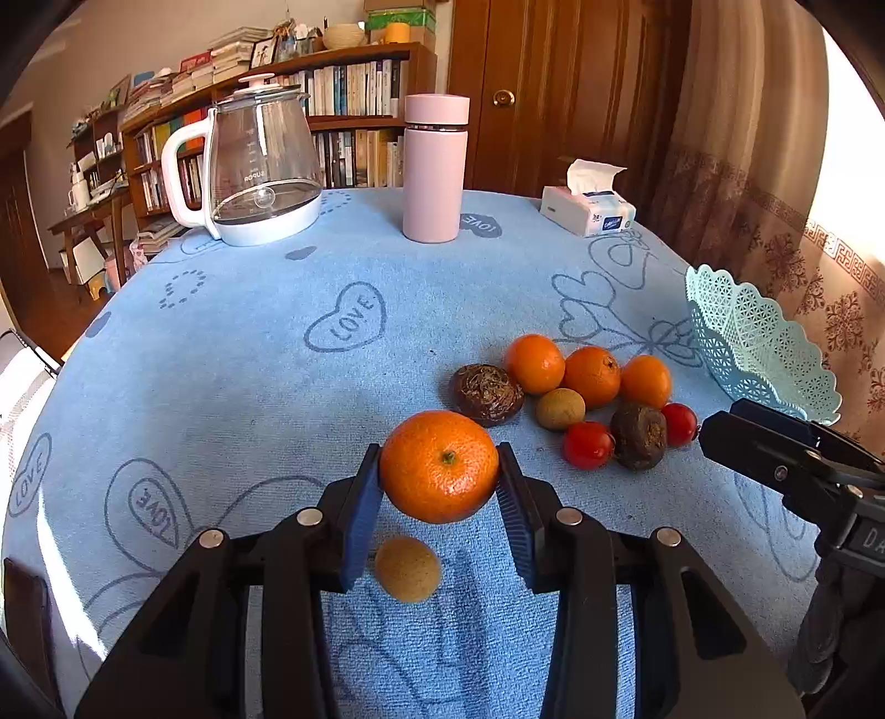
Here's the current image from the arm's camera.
Query: Picture a shutter sliding up over the image from the bottom. Which gets covered first: the dark wrinkled fruit @ 487,392 or the pink flask?
Result: The dark wrinkled fruit.
Query: Suppose a gap were cut just big enough for the pink flask to drop through. Could the small brown fruit @ 560,408 be dropped through it?
Result: Yes.
